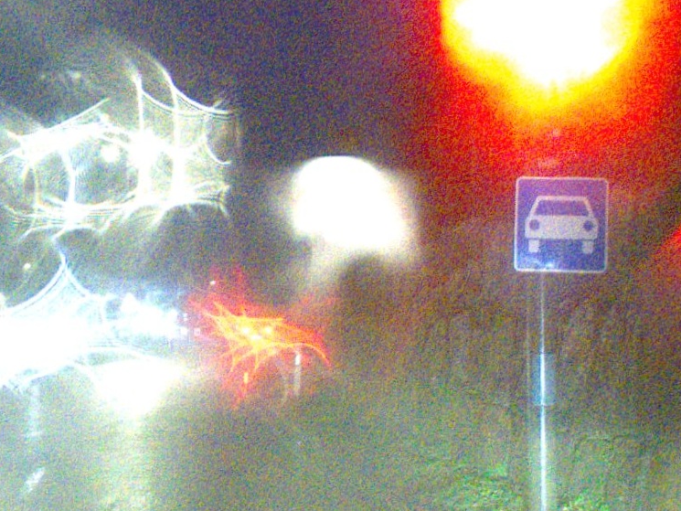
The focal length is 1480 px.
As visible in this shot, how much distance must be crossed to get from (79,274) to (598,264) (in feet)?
195

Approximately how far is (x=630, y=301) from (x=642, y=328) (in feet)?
0.61

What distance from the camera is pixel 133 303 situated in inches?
2756

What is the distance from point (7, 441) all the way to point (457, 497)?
8.66m

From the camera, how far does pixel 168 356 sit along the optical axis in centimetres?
7010

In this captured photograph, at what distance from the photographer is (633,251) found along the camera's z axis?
9958 millimetres

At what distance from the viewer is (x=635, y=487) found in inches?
380

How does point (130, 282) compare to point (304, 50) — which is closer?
point (304, 50)

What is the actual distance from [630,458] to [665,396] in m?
0.44

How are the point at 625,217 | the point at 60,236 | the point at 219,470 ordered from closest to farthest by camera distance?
the point at 625,217 < the point at 219,470 < the point at 60,236

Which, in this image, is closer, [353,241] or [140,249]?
[353,241]

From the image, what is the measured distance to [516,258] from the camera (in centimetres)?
999

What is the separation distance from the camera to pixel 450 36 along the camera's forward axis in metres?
9.97

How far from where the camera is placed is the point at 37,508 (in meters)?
12.3

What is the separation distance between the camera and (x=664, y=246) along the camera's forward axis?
32.6 ft

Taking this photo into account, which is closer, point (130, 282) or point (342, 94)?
point (342, 94)

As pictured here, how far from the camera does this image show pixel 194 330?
7030 cm

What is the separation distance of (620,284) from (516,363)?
2.73ft

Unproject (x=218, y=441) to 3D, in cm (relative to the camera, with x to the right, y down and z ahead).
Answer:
(-164, 238, 1969)

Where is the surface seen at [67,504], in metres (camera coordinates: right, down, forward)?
(-2.33, 2.02, 12.39)

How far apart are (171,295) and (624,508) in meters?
61.5

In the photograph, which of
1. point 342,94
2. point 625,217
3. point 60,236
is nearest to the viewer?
point 625,217

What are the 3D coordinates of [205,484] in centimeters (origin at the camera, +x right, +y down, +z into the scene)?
(-133, 215, 1447)
